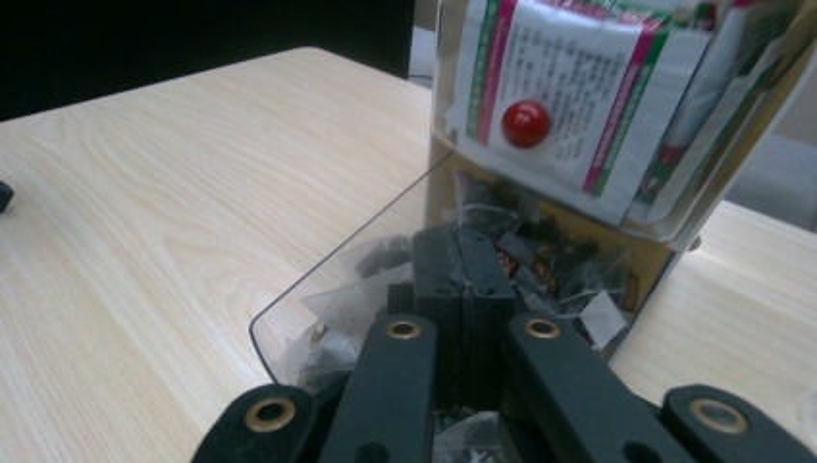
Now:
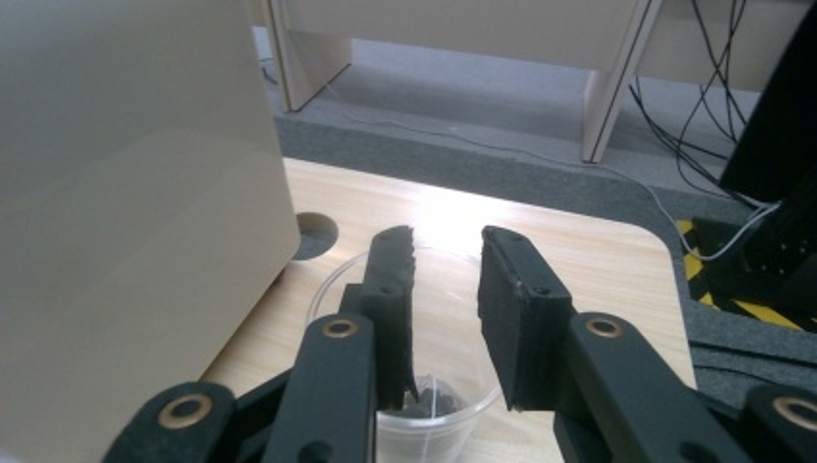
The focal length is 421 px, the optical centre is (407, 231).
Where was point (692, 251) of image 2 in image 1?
out of view
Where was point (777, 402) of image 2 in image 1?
on the gripper
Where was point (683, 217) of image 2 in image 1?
out of view
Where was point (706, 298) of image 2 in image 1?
out of view
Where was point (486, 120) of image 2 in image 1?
hidden
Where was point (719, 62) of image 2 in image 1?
out of view
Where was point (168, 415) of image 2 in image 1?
on the gripper
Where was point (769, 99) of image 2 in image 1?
out of view
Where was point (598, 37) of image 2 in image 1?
out of view
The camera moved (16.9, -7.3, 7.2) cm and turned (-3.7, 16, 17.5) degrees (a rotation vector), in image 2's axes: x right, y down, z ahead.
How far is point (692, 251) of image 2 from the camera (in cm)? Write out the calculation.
Match in image 1: out of view, so can't triangulate
Depth by eye ≈ 115.2 cm
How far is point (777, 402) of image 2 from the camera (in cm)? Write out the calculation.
Match in image 1: it moves with the camera, so can't triangulate
Depth by eye ≈ 5.6 cm
